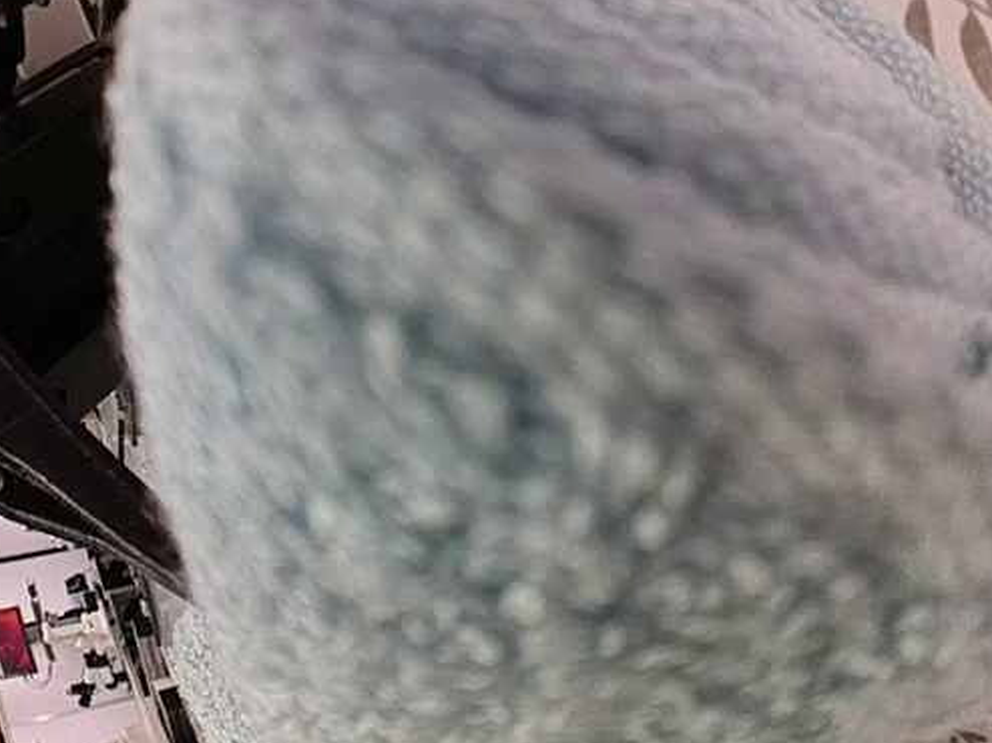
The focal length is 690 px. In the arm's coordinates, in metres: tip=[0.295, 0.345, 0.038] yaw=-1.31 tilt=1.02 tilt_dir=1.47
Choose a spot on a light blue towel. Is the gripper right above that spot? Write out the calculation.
Light blue towel: pixel (589, 292)
Where the gripper would land: (578, 557)
Gap right in the picture ~ 0.034 m
Gap up in the picture ~ 0.055 m
Picture right, in the arm's axes = (cos(yaw), sin(yaw)) = (cos(-1.31), sin(-1.31)) = (0.258, -0.966)
Picture up, in the arm's axes = (-sin(yaw), cos(yaw)) = (0.966, 0.258)
Move = gap right * picture right + gap up * picture up = 0.034 * (0.258, -0.966) + 0.055 * (0.966, 0.258) = (0.062, -0.019) m
Goal = tip + move = (0.295, 0.345) + (0.062, -0.019) = (0.357, 0.326) m
Length of the move = sqrt(0.062**2 + (-0.019)**2) = 0.065 m
Lined up (within 0.02 m)? 0.065 >= 0.02, so no
